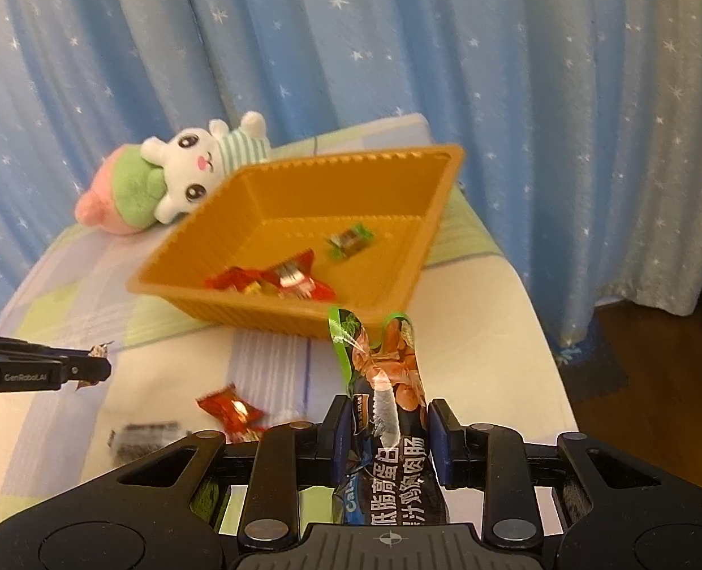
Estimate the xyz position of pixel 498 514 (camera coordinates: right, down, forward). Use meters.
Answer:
(0.023, 0.037, 0.058)

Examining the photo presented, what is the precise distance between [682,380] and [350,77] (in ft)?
3.732

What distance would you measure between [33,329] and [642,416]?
1328mm

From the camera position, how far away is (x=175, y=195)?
555 millimetres

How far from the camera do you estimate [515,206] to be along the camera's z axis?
2.996 ft

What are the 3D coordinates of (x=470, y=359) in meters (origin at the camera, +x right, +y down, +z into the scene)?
(0.082, 0.051, 0.280)

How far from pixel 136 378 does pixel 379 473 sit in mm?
336

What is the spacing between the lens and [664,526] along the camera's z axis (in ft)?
0.147

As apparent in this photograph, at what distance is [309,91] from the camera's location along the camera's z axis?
74.0 centimetres

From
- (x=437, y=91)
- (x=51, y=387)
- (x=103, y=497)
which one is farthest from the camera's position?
(x=437, y=91)

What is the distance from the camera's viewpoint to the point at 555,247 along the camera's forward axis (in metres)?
0.912

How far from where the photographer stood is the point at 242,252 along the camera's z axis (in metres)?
0.463

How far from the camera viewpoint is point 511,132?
793mm

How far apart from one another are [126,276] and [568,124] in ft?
2.588

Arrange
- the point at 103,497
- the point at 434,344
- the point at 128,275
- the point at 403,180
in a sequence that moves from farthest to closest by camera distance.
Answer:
1. the point at 128,275
2. the point at 403,180
3. the point at 434,344
4. the point at 103,497

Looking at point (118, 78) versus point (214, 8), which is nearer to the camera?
point (214, 8)

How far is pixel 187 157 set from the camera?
535mm

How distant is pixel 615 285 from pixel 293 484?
1336 mm

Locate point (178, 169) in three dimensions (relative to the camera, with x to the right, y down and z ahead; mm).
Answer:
(-240, -160, 538)

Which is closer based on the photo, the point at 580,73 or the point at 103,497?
the point at 103,497

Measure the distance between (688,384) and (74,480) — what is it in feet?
4.370

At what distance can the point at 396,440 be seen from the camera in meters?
0.119

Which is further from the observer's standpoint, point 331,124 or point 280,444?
point 331,124
